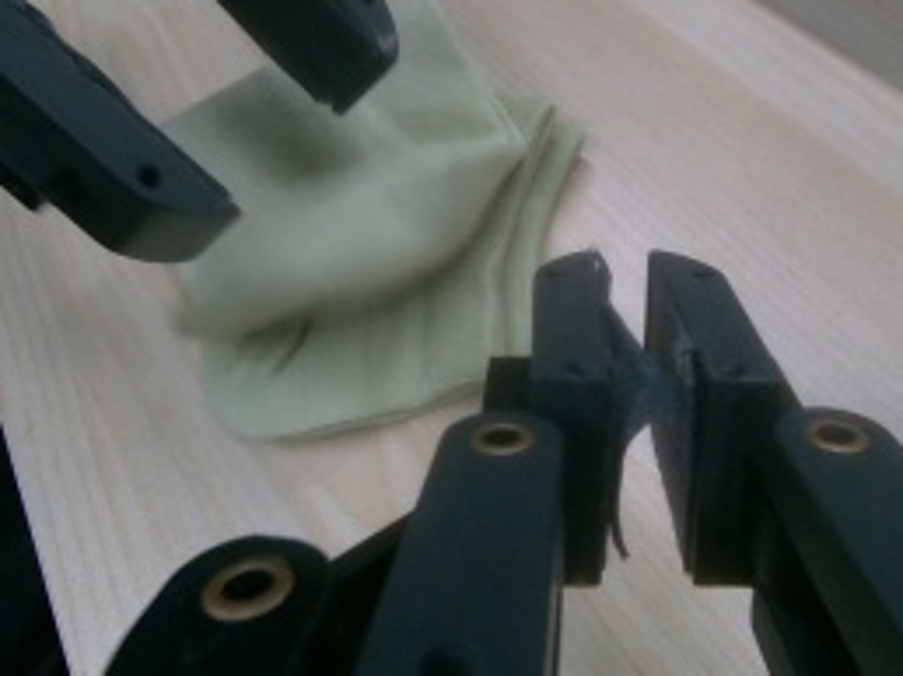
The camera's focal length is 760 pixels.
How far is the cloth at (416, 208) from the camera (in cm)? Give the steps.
Actual size: about 10.4 cm
Opposite edges: (184, 310), (578, 138)
Size in the image = sqrt((578 - 184)^2 + (310 - 138)^2) = 430 px
Distance from the camera = focal length * actual size / size in the image = 760 * 10.4 / 430 = 18.4 cm
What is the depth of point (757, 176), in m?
0.178
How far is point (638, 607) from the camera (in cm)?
13.3
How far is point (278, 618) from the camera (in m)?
0.051
